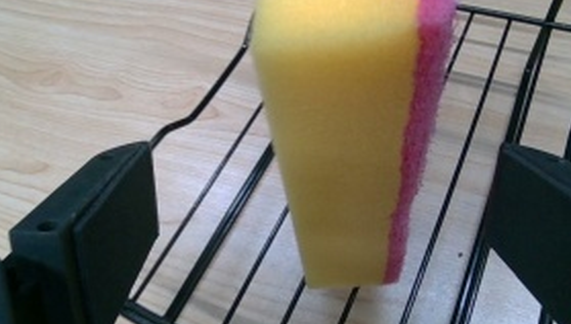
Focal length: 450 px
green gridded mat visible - 0.
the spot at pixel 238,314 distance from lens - 0.186 meters.
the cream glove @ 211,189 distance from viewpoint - Cream glove not found.
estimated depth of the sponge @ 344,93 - 0.072 meters.
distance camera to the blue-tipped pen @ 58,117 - Blue-tipped pen not visible.
